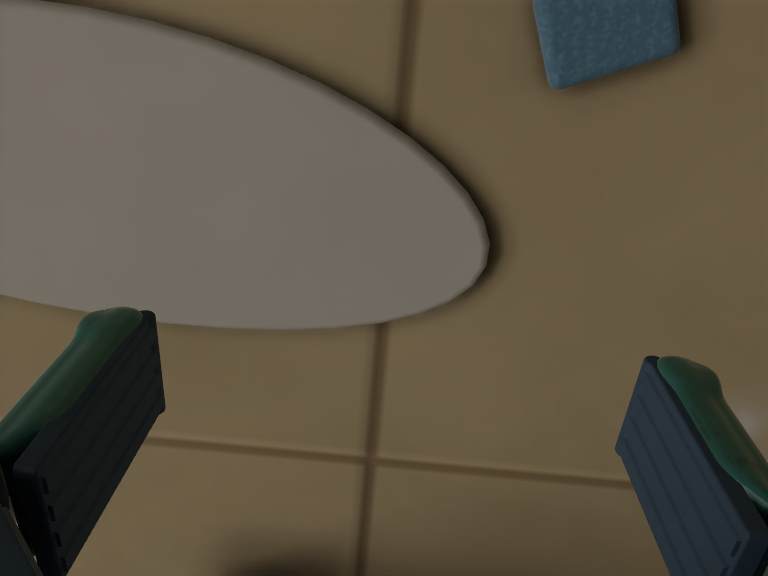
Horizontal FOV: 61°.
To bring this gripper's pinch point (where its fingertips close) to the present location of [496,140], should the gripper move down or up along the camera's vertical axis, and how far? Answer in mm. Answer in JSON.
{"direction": "up", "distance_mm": 80}

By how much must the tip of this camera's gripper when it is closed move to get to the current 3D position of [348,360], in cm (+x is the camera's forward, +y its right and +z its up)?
(19.4, -2.0, -1.8)

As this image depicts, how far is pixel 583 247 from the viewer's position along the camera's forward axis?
0.29m

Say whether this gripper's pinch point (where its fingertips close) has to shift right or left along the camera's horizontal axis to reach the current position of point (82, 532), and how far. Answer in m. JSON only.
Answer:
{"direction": "left", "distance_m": 0.051}

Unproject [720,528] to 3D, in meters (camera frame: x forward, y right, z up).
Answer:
(0.096, 0.050, -0.035)

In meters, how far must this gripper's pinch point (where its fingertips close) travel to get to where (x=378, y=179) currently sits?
0.15

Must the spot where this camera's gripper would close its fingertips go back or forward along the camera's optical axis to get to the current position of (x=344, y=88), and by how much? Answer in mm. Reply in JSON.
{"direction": "forward", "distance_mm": 130}

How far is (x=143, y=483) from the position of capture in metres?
0.38

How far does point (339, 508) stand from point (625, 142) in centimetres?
25.3

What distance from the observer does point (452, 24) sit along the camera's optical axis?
0.824 ft

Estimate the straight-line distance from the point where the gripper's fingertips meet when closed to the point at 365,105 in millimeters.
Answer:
163

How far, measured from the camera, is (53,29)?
251 mm

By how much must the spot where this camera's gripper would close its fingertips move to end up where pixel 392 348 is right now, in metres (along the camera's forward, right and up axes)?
(0.190, 0.002, -0.011)

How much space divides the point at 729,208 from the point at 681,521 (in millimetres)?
213

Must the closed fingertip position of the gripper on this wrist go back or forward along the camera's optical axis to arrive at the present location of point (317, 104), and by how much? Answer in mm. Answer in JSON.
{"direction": "forward", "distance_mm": 125}

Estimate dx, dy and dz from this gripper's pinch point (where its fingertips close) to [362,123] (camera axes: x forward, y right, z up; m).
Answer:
(0.128, -0.011, 0.085)

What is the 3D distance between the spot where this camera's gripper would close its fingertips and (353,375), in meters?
0.20

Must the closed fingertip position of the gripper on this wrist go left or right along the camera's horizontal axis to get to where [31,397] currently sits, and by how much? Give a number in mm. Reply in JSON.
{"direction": "left", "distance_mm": 58}

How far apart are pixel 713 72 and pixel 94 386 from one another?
25.1cm

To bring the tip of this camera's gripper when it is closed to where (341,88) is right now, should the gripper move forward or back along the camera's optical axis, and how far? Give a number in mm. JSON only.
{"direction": "forward", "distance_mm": 130}
